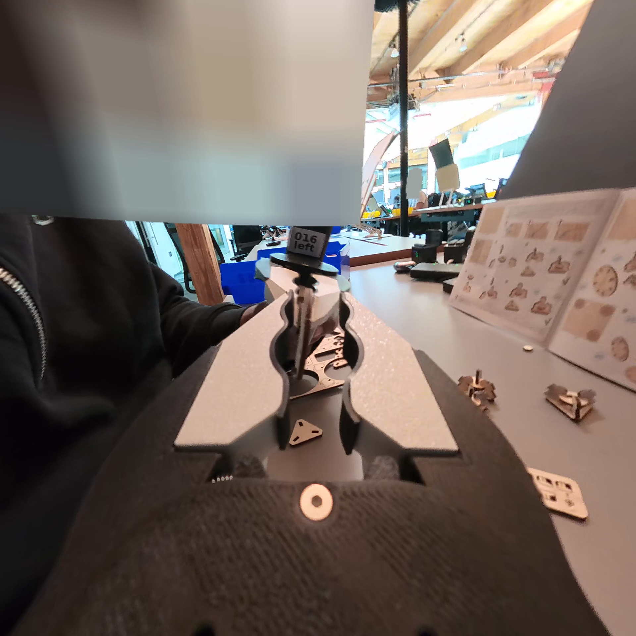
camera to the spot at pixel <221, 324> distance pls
34.2 cm
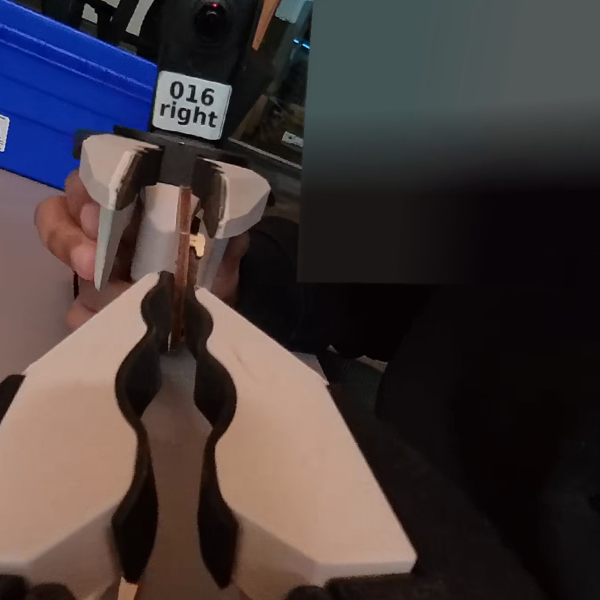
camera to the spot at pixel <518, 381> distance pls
26.2 cm
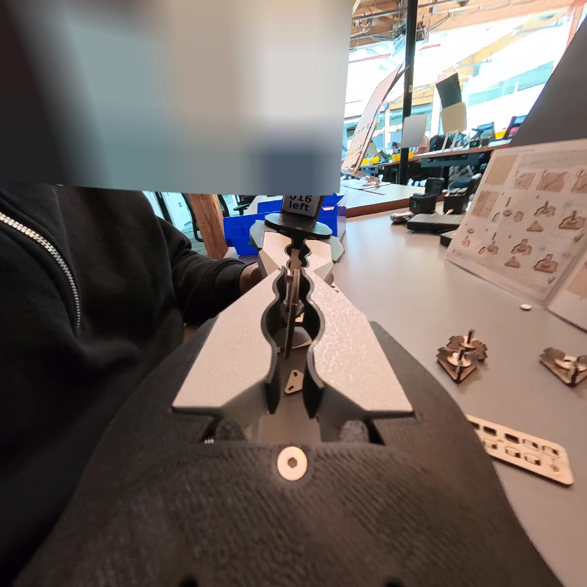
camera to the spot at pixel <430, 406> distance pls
6.5 cm
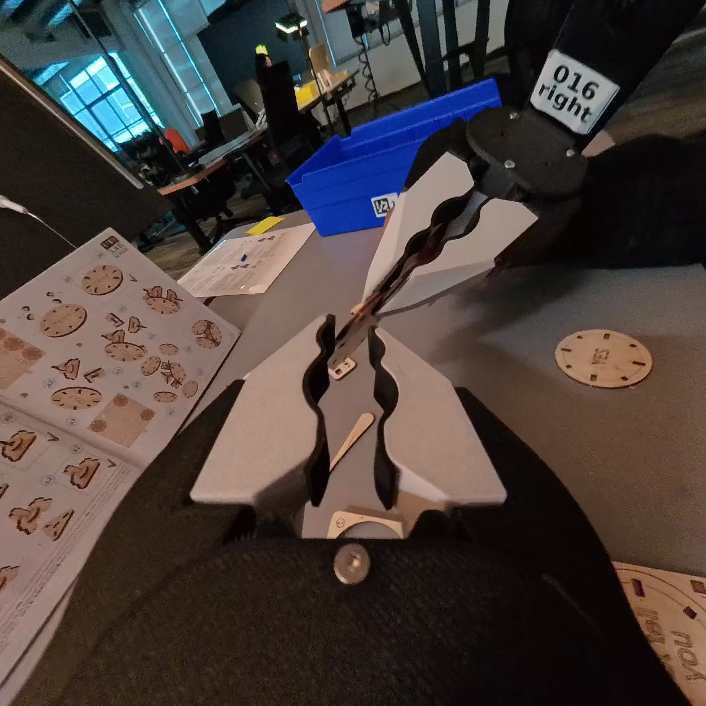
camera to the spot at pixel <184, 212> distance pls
230.8 cm
